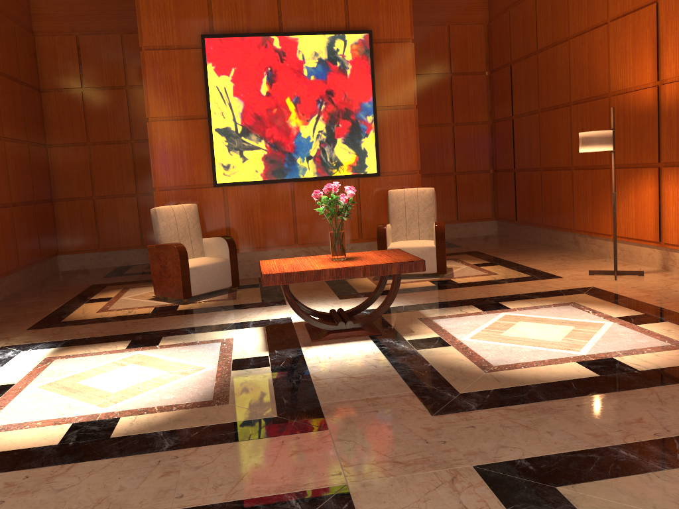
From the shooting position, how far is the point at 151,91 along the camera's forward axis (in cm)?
672

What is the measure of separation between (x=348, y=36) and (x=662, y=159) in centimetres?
366

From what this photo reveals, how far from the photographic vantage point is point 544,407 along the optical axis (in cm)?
283

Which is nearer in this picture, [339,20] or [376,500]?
[376,500]

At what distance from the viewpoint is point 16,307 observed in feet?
20.4

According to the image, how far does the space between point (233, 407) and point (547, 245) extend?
246 inches

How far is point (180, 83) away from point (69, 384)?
410 centimetres

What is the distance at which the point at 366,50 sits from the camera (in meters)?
7.01

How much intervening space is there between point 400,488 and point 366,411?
74 cm

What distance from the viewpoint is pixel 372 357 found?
3775 millimetres

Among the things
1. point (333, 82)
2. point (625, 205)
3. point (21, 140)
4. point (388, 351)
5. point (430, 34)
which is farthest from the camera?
point (430, 34)

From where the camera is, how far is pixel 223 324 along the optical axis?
4.91 metres

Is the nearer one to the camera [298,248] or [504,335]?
[504,335]

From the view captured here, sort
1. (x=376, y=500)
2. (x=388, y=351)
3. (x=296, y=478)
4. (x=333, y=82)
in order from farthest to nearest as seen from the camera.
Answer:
(x=333, y=82)
(x=388, y=351)
(x=296, y=478)
(x=376, y=500)

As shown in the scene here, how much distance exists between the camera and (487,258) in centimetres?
748

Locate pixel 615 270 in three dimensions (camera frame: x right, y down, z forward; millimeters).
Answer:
(2741, 395, 5846)

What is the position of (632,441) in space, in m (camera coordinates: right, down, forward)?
(1.22, 0.88, 2.45)

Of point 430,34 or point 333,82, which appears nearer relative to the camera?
point 333,82

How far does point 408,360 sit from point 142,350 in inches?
77.2

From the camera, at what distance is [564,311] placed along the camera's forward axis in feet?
15.1

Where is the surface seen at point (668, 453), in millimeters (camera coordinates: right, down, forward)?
(1302, 883, 2329)

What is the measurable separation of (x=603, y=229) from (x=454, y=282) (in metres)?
2.15

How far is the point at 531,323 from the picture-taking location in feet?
14.2
